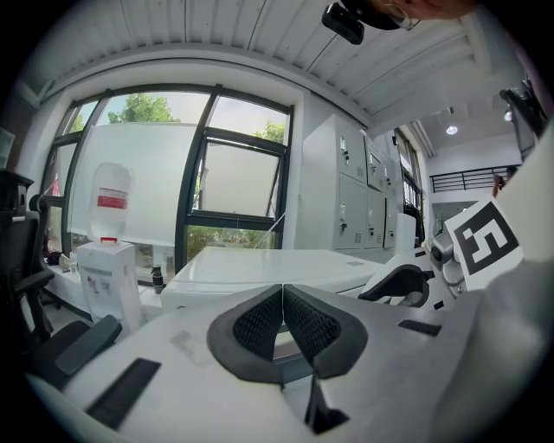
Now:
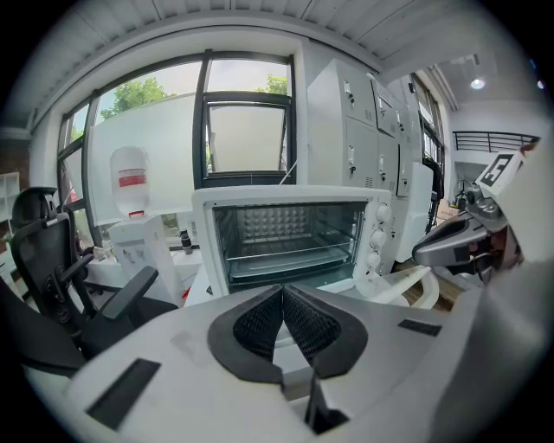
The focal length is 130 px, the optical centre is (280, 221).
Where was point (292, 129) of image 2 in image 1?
[284, 178]
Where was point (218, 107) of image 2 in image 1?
[216, 144]
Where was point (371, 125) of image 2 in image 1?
[362, 181]
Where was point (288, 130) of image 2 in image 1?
[280, 178]
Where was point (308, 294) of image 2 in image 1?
on the gripper
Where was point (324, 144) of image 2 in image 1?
[315, 198]
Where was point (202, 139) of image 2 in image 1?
[194, 173]
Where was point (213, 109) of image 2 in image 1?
[210, 145]
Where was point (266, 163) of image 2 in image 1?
[254, 208]
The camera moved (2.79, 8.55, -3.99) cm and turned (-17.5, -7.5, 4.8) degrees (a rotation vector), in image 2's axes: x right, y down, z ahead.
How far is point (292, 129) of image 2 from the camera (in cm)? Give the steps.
In image 1: (284, 178)
Lens distortion: too large to triangulate
Estimated depth ≈ 112.5 cm
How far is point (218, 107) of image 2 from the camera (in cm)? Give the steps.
In image 1: (216, 144)
Lens distortion: too large to triangulate
Estimated depth ≈ 98.1 cm
